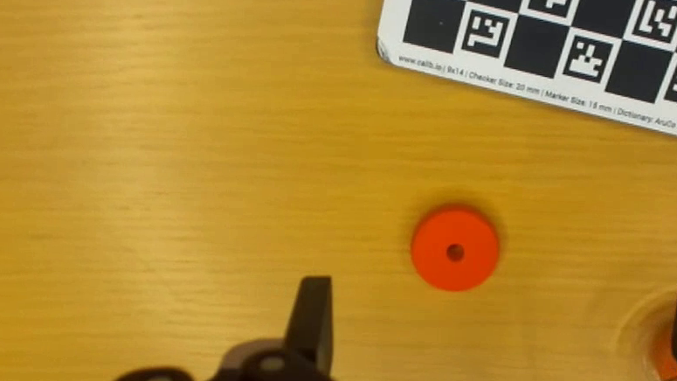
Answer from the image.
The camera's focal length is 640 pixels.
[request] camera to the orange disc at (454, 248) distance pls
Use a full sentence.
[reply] From the look of it, the orange disc at (454, 248) is 27.2 centimetres from the camera.
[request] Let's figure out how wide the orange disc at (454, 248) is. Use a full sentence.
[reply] Measured across, the orange disc at (454, 248) comes to 3.6 centimetres.
